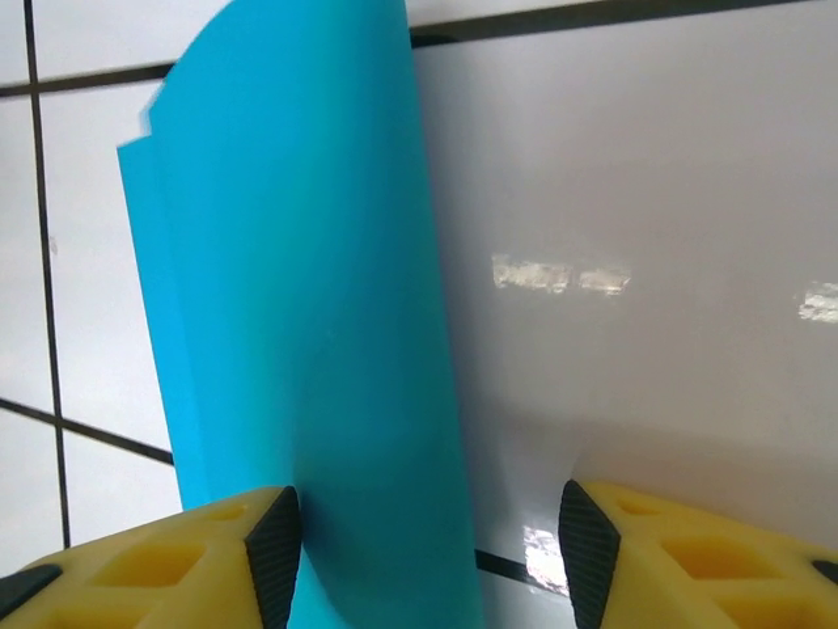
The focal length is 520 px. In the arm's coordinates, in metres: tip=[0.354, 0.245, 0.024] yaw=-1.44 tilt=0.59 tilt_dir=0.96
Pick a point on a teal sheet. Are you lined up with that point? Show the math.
Teal sheet: pixel (278, 195)
Spot straight below the gripper: (429, 511)
Error right in the image ≈ -0.023 m
Error up in the image ≈ 0.056 m
Image right, in the arm's axes = (cos(yaw), sin(yaw)) = (cos(-1.44), sin(-1.44)) = (0.130, -0.991)
Image up, in the arm's axes = (-sin(yaw), cos(yaw)) = (0.991, 0.130)
Move = error right · image right + error up · image up = -0.023 · (0.130, -0.991) + 0.056 · (0.991, 0.130) = (0.053, 0.030) m
Target = tip + move = (0.354, 0.245) + (0.053, 0.030) = (0.407, 0.275) m
Length of the move = √(0.053² + 0.030²) = 0.061 m
Lined up (within 0.02 m)? 0.061 ≥ 0.02, so no
